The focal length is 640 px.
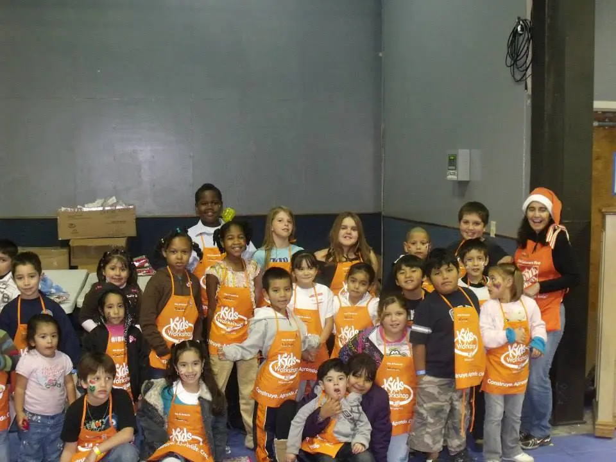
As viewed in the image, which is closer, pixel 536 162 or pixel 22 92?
pixel 536 162

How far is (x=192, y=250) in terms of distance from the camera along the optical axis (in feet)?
15.2

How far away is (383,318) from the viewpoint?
3529 millimetres

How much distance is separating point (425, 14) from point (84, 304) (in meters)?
4.71

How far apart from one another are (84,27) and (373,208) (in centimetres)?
400

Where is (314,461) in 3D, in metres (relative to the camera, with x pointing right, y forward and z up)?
(0.03, 3.32, -1.20)

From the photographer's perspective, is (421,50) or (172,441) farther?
(421,50)

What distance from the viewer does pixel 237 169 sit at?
7.64 metres

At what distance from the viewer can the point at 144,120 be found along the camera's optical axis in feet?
24.5

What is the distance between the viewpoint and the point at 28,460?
11.5 ft

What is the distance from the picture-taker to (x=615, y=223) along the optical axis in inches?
165

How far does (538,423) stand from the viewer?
13.3ft

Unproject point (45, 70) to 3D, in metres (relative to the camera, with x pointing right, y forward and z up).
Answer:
(-2.98, 7.25, 1.82)

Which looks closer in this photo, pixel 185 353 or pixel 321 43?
pixel 185 353

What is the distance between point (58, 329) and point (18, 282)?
404 mm

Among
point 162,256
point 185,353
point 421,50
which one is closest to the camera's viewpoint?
point 185,353

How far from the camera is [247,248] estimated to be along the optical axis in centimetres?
459

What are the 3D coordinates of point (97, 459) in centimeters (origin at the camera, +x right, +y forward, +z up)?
(-106, 321, -114)

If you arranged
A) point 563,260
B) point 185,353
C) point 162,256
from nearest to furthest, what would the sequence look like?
point 185,353
point 563,260
point 162,256

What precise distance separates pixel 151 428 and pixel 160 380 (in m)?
0.24

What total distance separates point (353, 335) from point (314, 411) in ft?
1.94

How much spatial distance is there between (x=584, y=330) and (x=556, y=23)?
2.08 metres

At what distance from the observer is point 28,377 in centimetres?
348
